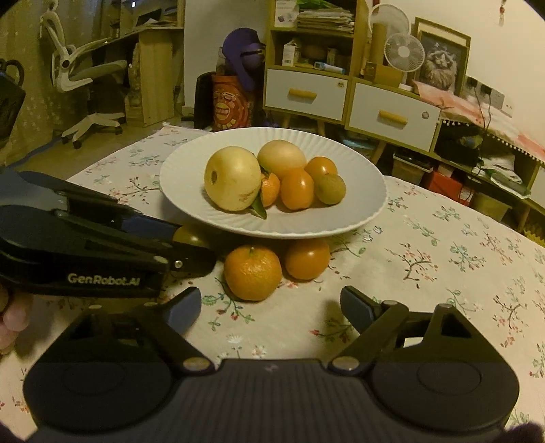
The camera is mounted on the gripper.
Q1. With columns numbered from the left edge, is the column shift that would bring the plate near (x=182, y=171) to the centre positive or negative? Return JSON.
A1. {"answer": "positive"}

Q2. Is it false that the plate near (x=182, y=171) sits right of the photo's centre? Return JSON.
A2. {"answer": "yes"}

